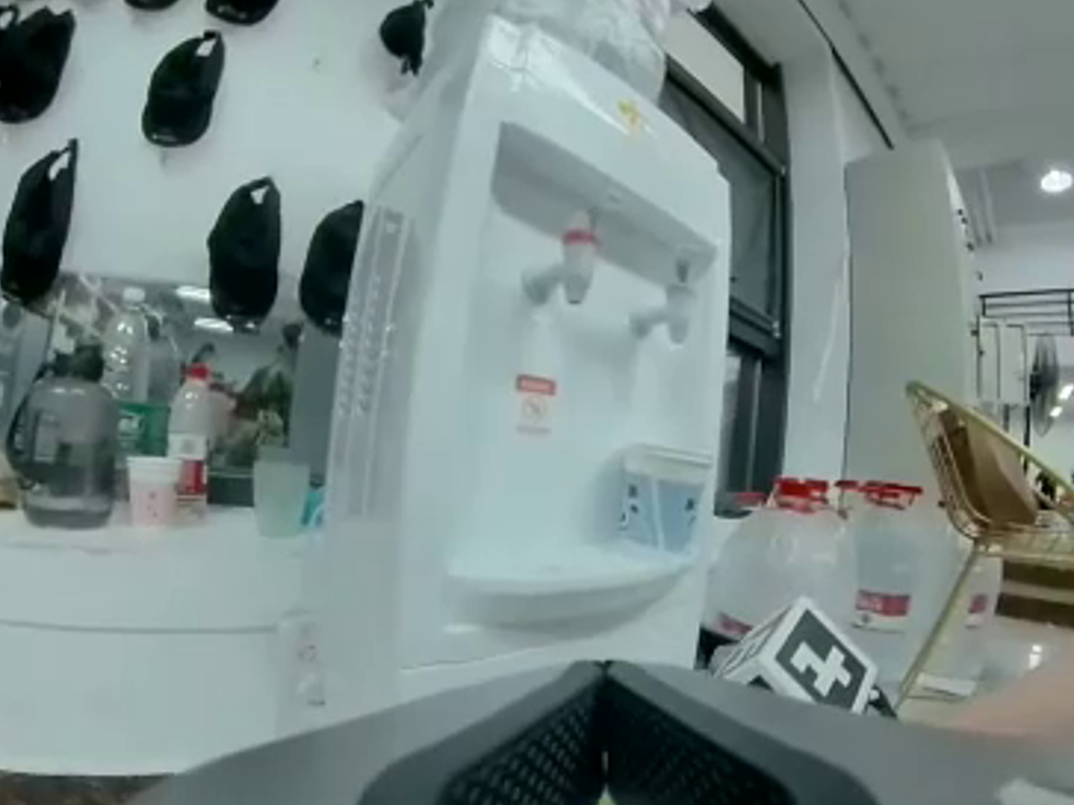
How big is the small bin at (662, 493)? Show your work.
Real size ≈ 7.1 cm
Edge pixels: (651, 545), (669, 453)
Size in pixels = √((669 − 651)² + (545 − 453)²) = 94 px
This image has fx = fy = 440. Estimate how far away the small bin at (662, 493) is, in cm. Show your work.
Depth = focal length × real size ÷ size in pixels = 440 × 7.1 ÷ 94 = 33.2 cm
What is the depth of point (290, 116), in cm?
64.7
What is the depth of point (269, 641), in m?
0.40
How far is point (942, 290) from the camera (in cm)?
125.6
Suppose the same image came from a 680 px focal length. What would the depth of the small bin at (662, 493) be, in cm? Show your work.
Depth = focal length × real size ÷ size in pixels = 680 × 7.1 ÷ 94 = 51.4 cm
